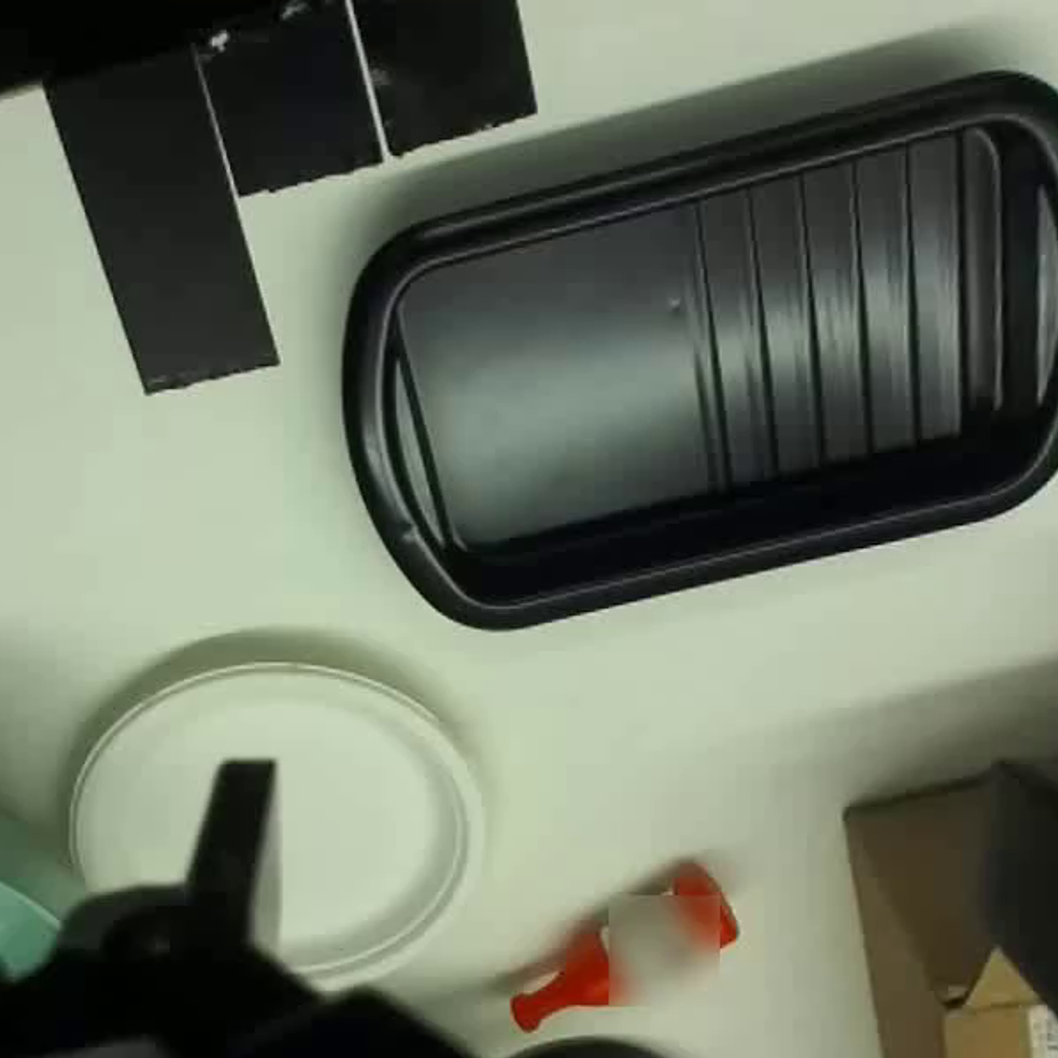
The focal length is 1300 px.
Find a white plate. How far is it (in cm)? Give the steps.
Location: (379, 816)
Opposite edges: (108, 732), (467, 883)
Span in pixels = √((467 - 108)² + (883 - 732)²) = 389 px
Actual span ≈ 16.8 cm
Distance from the camera = focal length × actual span / span in pixels = 1300 × 16.8 / 389 = 56.1 cm
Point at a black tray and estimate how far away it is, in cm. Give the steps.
Location: (726, 365)
Opposite edges: (683, 156), (791, 563)
Span in pixels = √((791 - 683)² + (563 - 156)²) = 421 px
Actual span ≈ 15.0 cm
Distance from the camera = focal length × actual span / span in pixels = 1300 × 15.0 / 421 = 46.3 cm
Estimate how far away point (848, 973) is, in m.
0.62
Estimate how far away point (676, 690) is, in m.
0.53
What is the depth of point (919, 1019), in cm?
50.9
